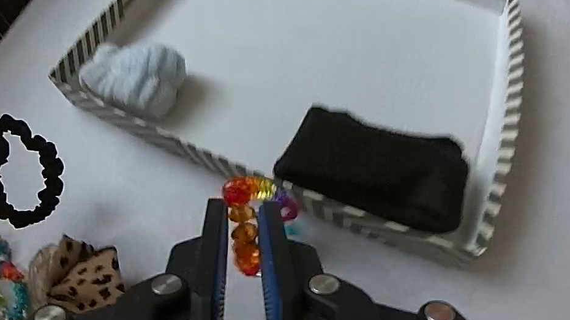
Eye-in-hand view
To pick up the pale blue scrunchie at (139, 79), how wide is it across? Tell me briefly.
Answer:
Best guess: 1.9 in.
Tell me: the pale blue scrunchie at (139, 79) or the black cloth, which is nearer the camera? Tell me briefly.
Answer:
The black cloth.
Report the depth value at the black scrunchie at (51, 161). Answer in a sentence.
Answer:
The black scrunchie at (51, 161) sits about 8.8 in away.
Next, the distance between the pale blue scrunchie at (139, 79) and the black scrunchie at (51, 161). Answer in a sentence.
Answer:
The distance is about 3.3 in.
